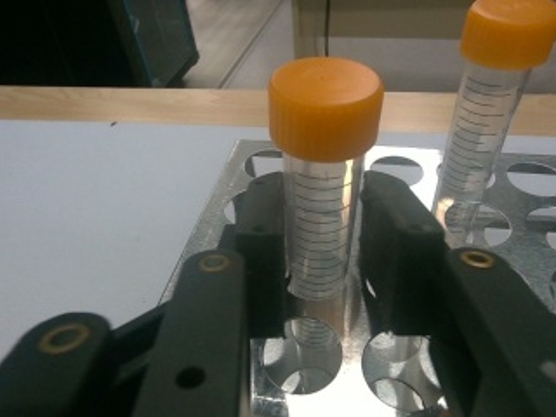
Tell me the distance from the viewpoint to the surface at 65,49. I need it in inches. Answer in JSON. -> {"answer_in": 49}
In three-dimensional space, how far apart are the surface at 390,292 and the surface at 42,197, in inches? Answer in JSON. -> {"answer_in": 10}
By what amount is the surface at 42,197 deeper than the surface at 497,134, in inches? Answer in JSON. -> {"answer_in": 6}
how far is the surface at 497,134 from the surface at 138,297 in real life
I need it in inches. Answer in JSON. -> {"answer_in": 7}
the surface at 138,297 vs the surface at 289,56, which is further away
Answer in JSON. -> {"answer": "surface at 289,56"}
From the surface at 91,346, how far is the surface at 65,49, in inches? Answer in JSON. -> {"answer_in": 58}
